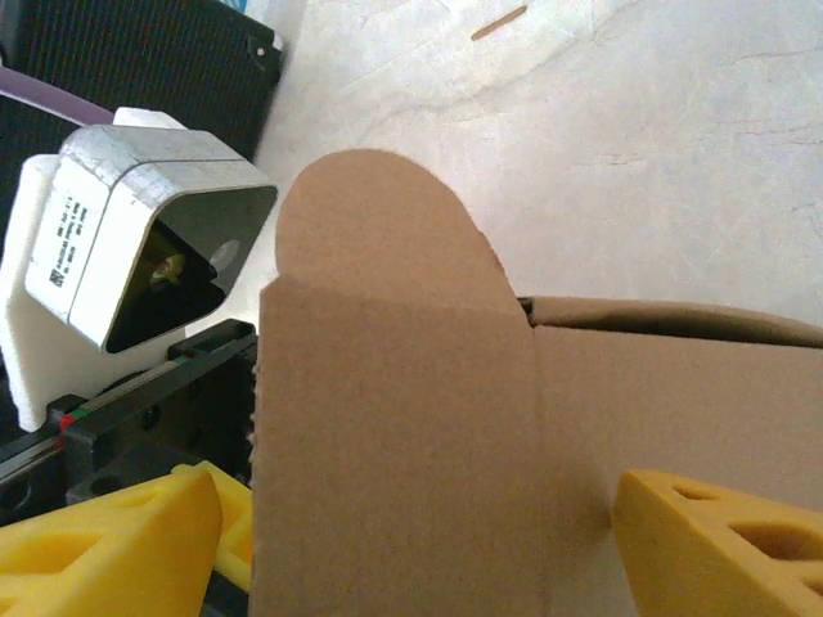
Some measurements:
claw tip to the box near (450, 429) distance (centimetres) = 2.0
